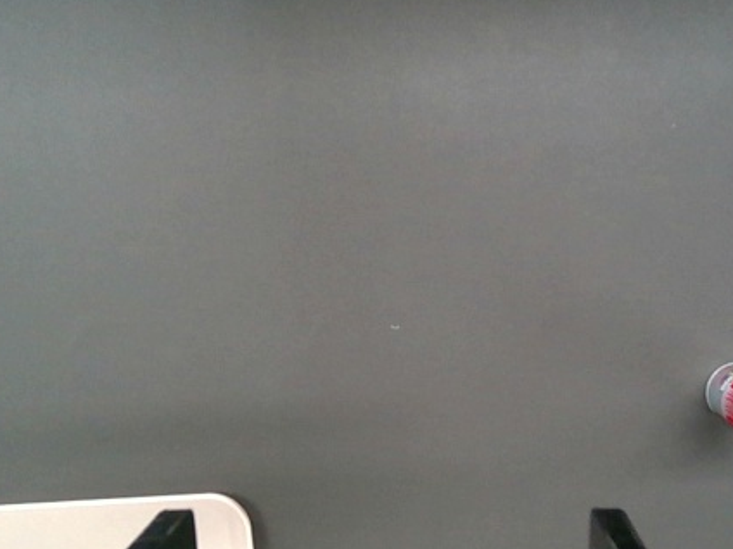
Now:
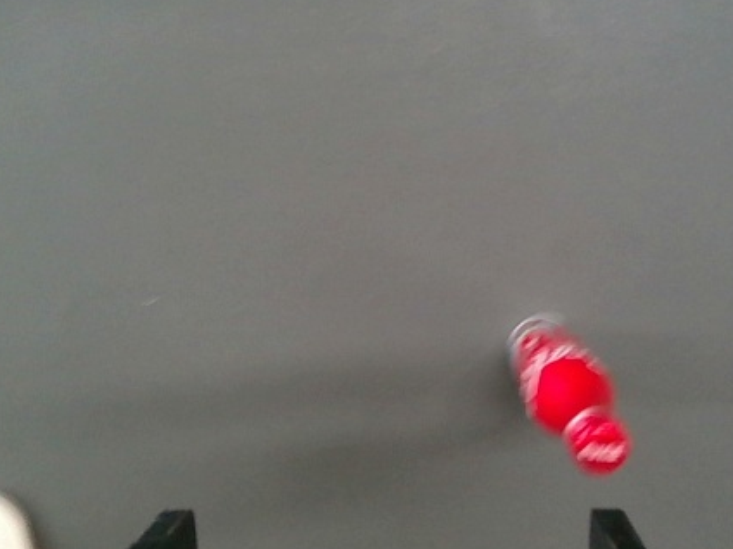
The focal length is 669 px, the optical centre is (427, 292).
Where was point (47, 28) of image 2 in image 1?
[337, 82]
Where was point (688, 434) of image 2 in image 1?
out of view
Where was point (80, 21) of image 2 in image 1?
[366, 78]
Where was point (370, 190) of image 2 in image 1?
[601, 242]
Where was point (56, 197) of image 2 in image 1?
[322, 229]
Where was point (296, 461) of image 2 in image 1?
[506, 482]
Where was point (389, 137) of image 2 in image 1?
[622, 196]
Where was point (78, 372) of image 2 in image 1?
[319, 388]
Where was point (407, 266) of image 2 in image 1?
[625, 311]
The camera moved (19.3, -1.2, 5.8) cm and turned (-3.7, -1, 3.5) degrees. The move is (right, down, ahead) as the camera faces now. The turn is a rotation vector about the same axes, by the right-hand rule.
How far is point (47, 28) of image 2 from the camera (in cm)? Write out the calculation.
Match in image 1: (337, 82)
Lens distortion: small
Without the rotation = (337, 82) rotated by (3.7, 1, -3.5) degrees = (333, 40)
Shift in x = 333 - 47 = 286 px
Pixels from centre = 333 - 427 = -94 px
Depth = (focal length × move right - pixels from centre × move ahead) / shift = (669 × 19.3 - (-94) × 5.8) / 286 = (12911.7 - (-545.2)) / 286 = 13456.9 / 286 = 47.1 cm
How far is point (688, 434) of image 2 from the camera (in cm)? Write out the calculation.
Match in image 1: out of view, so can't triangulate
Estimated depth ≈ 53.4 cm
